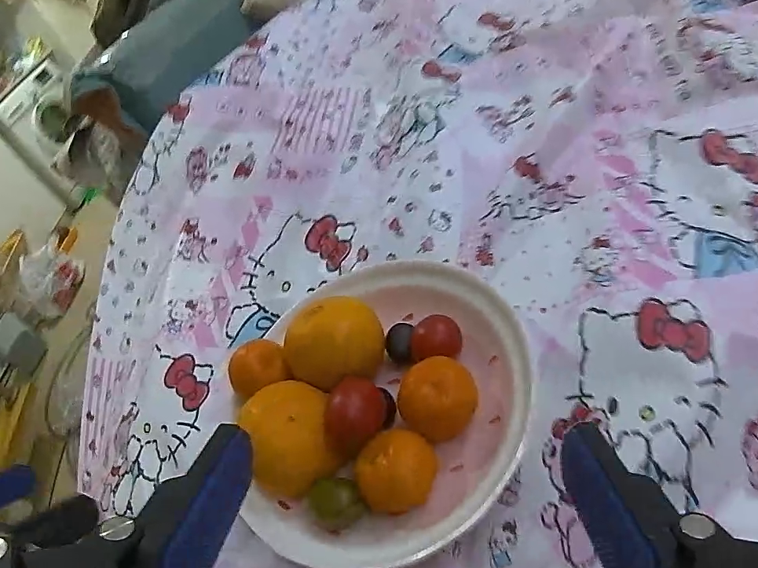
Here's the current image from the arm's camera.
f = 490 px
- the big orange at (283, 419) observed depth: 247 millimetres
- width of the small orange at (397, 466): 43 millimetres
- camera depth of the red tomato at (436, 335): 277 millimetres
